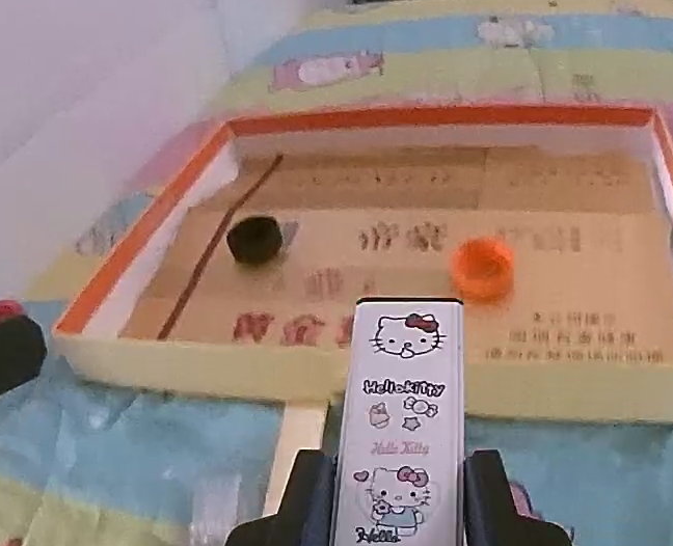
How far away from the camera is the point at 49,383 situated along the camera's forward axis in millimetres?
309

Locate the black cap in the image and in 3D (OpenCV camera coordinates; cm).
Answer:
(257,239), at (-4.3, -1.8, 34.6)

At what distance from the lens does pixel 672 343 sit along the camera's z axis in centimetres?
25.0

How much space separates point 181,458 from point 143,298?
0.390ft

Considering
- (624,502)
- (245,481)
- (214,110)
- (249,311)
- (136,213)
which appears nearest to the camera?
(624,502)

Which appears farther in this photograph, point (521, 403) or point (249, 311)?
point (249, 311)

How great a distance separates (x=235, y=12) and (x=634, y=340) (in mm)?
576

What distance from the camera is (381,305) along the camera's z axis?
145mm

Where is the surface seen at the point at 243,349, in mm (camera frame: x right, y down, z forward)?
(-37, 30, 253)

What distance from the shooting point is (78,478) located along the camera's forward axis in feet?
0.841

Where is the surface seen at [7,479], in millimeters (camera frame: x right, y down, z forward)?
(-157, 94, 262)

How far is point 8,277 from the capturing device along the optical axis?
1.253 feet

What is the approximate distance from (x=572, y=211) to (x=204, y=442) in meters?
0.225

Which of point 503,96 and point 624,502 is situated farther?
point 503,96

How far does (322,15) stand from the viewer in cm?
81.1

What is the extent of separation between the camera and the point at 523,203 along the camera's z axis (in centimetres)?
34.9

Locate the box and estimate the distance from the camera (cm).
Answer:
[395,387], 12.9 cm

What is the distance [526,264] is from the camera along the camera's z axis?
307 mm

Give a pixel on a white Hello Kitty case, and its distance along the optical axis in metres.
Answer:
(402, 475), 0.116 metres
